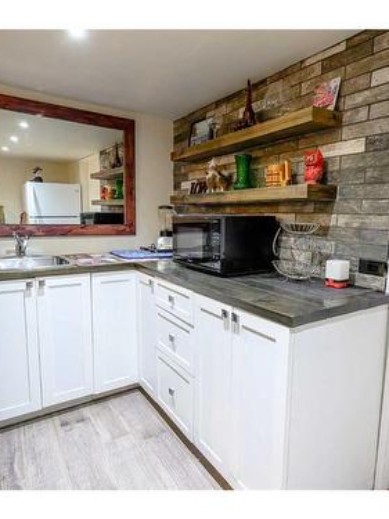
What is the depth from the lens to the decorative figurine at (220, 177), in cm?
238.3
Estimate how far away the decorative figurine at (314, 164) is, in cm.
170.1
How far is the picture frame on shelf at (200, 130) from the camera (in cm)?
261.5
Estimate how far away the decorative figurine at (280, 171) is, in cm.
191.1
